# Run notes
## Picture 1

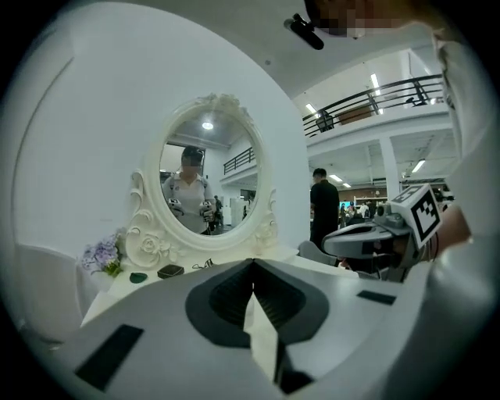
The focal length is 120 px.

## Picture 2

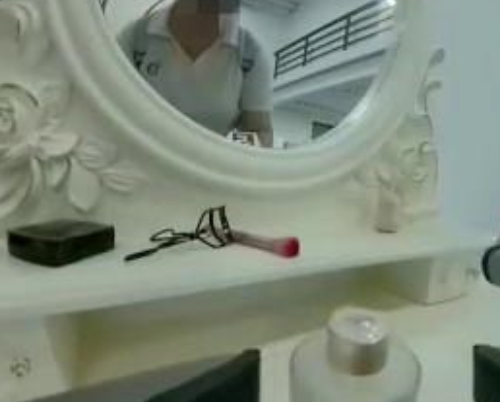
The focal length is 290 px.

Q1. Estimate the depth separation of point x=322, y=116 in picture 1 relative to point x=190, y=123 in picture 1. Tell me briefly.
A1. Roughly 2178 millimeters farther from the camera.

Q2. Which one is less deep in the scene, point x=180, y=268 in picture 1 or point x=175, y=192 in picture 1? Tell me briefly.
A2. Pretty sure it's point x=180, y=268 in picture 1.

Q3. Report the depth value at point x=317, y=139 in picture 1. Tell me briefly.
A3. Depth: 2632 millimeters.

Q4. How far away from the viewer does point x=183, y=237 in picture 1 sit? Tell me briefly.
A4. I'd estimate 348 millimeters.

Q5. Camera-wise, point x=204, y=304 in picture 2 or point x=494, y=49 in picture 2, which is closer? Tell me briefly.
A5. The nearer one is point x=204, y=304 in picture 2.

